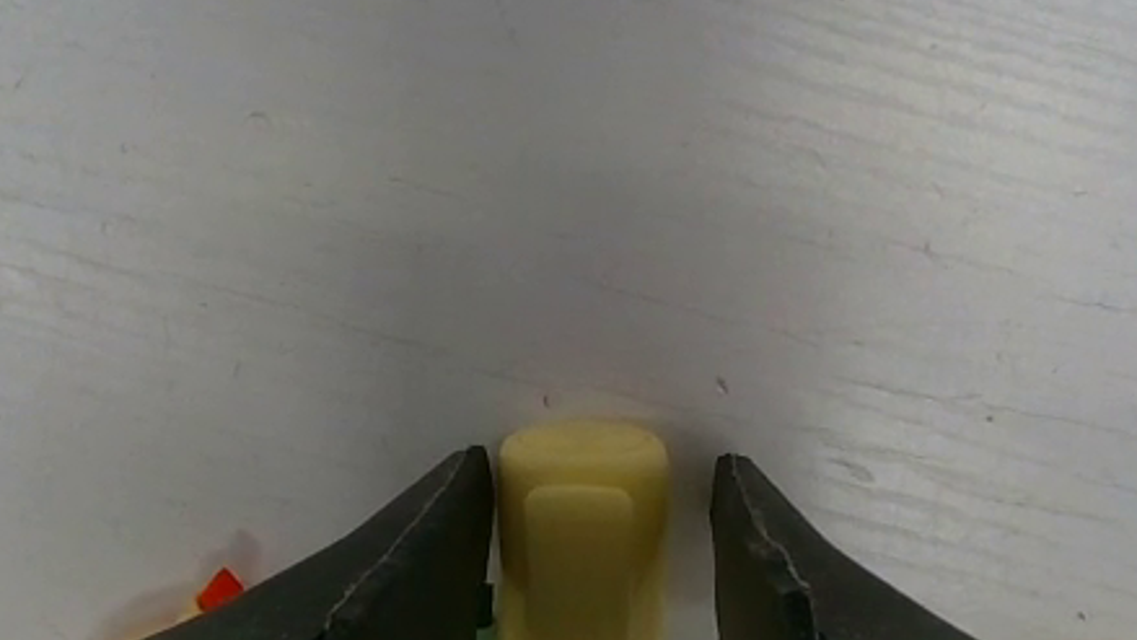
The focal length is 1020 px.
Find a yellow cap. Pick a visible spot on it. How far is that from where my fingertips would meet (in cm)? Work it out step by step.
Where the fingertips would meet: pixel (600, 481), depth ≈ 14.9 cm
Yellow cap: pixel (581, 483), depth ≈ 13.4 cm
Forward = object depth − fingertip depth = 13.4 − 14.9 = -1.5 cm
Right of the fingertips ≈ -0.2 cm
Down from the fingertips ≈ -0.1 cm
Total distance = √(forward² + right² + down²) = √((-1.5)² + (-0.2)² + (-0.1)²) = 1.5 cm
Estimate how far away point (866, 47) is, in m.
0.131
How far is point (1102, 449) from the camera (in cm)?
14.7
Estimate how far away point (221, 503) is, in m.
0.152
